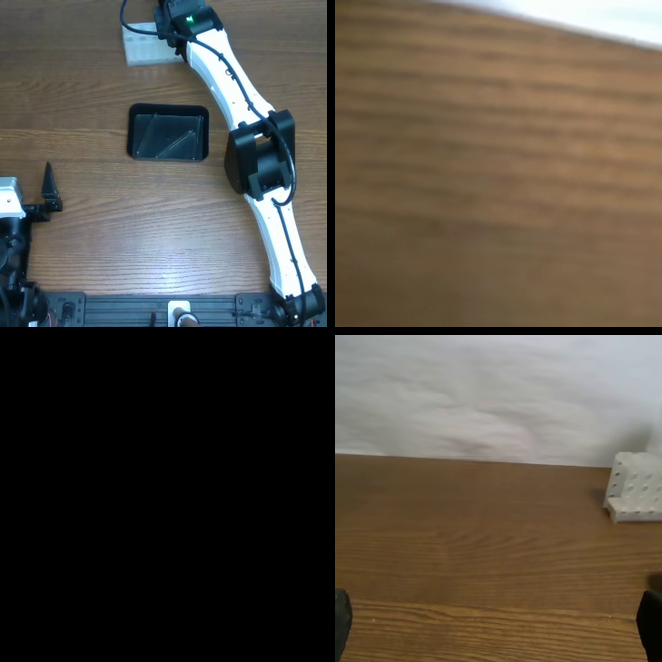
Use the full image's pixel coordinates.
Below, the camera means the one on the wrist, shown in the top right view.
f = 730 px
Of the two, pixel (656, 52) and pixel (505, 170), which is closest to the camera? Pixel (505, 170)
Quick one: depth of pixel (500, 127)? 0.253 m
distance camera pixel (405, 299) 0.221 m
